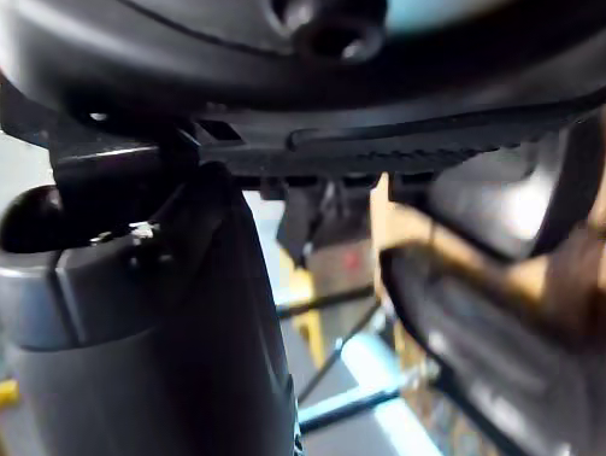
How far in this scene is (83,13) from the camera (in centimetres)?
4.8

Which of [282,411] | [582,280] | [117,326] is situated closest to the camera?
[117,326]

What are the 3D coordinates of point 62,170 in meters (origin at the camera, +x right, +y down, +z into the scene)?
(-0.044, -0.010, 0.066)

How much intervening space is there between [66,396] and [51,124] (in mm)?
47

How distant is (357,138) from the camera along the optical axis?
6.9cm

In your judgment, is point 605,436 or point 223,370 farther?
point 605,436

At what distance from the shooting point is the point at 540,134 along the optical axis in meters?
0.073

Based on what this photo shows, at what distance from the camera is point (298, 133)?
0.221 feet

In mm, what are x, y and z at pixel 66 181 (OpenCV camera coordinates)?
(-44, -9, 67)

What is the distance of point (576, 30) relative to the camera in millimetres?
53

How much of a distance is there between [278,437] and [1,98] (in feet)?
0.291

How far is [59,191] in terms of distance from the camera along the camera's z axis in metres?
0.068

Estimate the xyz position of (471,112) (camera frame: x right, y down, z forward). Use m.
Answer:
(0.029, -0.019, 0.062)

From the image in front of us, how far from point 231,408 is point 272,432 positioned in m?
0.017

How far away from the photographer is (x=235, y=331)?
6.5cm

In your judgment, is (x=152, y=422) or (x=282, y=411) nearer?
(x=152, y=422)

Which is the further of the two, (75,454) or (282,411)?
(282,411)

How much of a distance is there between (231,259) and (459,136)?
4.9 centimetres

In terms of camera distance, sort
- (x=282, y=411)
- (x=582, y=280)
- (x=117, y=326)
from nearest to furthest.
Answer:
(x=117, y=326), (x=282, y=411), (x=582, y=280)

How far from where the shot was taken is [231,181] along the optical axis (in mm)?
72

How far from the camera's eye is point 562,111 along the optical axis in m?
0.065

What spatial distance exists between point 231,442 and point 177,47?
2.58 inches
